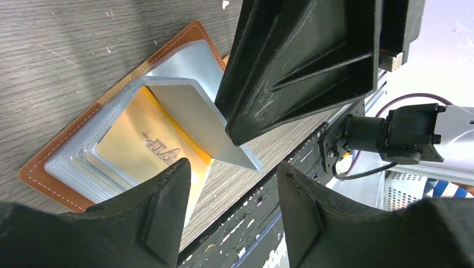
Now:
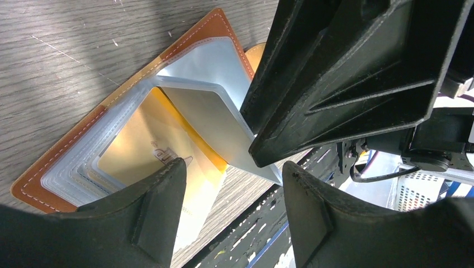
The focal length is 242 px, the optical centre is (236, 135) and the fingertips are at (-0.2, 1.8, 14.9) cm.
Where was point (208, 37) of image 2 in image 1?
[187, 42]
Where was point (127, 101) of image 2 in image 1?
[119, 98]
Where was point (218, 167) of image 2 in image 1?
[203, 161]
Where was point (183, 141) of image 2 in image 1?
[170, 134]
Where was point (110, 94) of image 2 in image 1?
[104, 93]
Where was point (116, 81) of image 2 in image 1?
[109, 83]
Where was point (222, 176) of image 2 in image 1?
[207, 170]
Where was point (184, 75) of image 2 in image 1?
[167, 74]
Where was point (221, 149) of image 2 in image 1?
[205, 143]
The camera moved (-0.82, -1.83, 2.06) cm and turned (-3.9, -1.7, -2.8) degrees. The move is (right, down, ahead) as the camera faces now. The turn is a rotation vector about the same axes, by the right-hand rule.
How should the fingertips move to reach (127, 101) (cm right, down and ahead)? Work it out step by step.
Same point in image 1: (119, 98)
Lens distortion: small
Without the rotation = (119, 98) rotated by (3.9, 1.7, 2.8) degrees = (129, 76)
Shift in y = 76 - 101 = -25 px
Pixels from centre = 76 - 135 = -59 px
Depth = (focal length · move down - pixels from centre · move ahead) / shift = (242 · (-1.83) - (-59) · 2.06) / (-25) = (-442.86 - (-121.54)) / (-25) = -321.32 / (-25) = 12.9 cm
Right of the camera = (x - centre x) · depth / focal length = (127 - 236) · 12.9 / 242 = -5.8 cm
Down from the camera = (y - centre y) · depth / focal length = (101 - 135) · 12.9 / 242 = -1.8 cm
From the fingertips = (right, down, depth) - fingertips = (-5.8, -1.8, 12.9) - (-0.2, 1.8, 14.9) = (-5.6, -3.6, -2.0) cm
Between the fingers? no
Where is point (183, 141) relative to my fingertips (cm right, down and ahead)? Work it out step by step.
Same point in image 1: (170, 134)
Lens distortion: small
Without the rotation = (170, 134) rotated by (3.9, 1.7, 2.8) degrees = (178, 115)
Shift in y = 115 - 141 = -26 px
Pixels from centre = 115 - 135 = -20 px
Depth = (focal length · move down - pixels from centre · move ahead) / shift = (242 · (-1.83) - (-20) · 2.06) / (-26) = (-442.86 - (-41.2)) / (-26) = -401.66 / (-26) = 15.4 cm
Right of the camera = (x - centre x) · depth / focal length = (183 - 236) · 15.4 / 242 = -3.4 cm
Down from the camera = (y - centre y) · depth / focal length = (141 - 135) · 15.4 / 242 = 0.4 cm
From the fingertips = (right, down, depth) - fingertips = (-3.4, 0.4, 15.4) - (-0.2, 1.8, 14.9) = (-3.2, -1.4, 0.5) cm
Between the fingers? maybe
